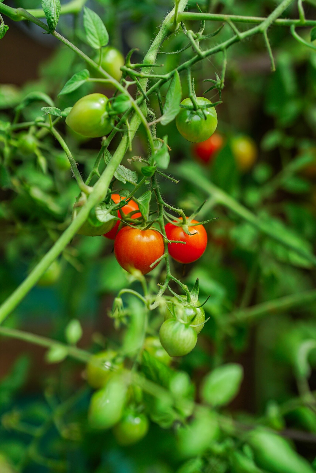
Operator: how wide would u say the red ripe tomato @ 138,248 is
Tell me briefly.
Robot: 34 mm wide.
Operator: Sanity check: how long is the green leaf @ 172,100 really? Tell me briefly.
Robot: About 33 mm.
Operator: What's the actual width across the pale green tomato @ 90,116? Answer in a sentence.
Robot: It measures about 29 mm.
